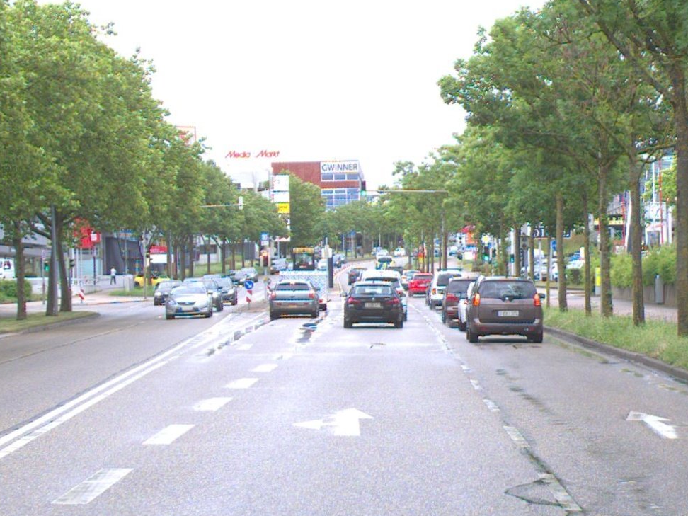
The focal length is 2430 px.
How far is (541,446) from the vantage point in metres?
21.6

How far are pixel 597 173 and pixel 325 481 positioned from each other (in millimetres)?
50693

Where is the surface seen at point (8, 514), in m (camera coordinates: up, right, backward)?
(-1.62, -2.13, -15.42)

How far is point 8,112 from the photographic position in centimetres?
6153

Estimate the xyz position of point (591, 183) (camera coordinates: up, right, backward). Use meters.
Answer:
(2.17, 7.23, -70.92)

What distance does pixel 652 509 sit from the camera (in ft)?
52.4

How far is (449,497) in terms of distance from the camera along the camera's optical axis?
54.4ft

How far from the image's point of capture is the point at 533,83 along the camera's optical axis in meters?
62.8

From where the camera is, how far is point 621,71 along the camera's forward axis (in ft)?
167

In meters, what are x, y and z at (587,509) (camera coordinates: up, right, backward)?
(-1.65, 1.60, -15.91)

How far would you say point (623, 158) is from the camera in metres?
61.1

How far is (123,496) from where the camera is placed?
16784mm

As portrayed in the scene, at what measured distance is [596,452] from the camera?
69.6ft
